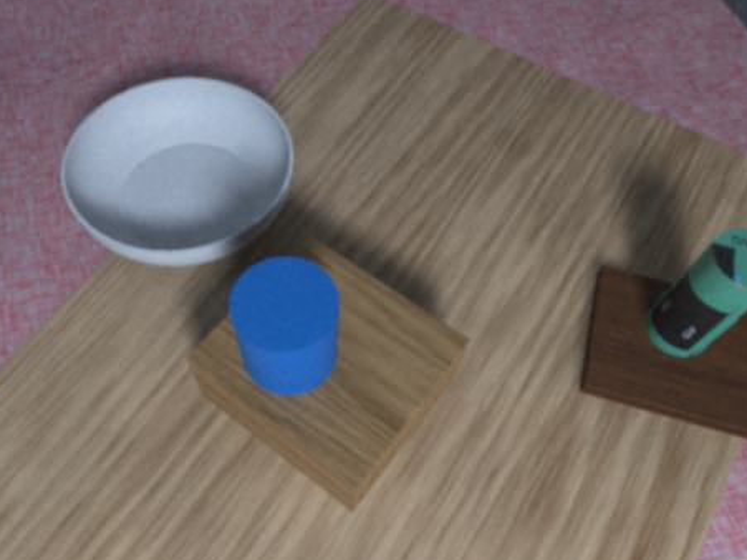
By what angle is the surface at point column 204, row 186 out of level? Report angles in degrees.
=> 0°
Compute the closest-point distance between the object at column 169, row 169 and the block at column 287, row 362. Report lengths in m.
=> 0.032m
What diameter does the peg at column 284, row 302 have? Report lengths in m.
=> 0.046m
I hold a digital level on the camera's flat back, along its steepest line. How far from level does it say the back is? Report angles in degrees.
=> 33°
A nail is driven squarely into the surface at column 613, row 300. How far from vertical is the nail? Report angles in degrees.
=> 0°
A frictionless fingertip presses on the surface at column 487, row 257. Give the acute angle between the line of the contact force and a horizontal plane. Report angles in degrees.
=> 90°
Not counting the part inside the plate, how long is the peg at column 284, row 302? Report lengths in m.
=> 0.045m
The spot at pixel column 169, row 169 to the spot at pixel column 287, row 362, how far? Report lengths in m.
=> 0.212m
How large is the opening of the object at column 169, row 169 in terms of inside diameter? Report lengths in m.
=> 0.131m
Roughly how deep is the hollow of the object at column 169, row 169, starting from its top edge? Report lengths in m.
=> 0.033m
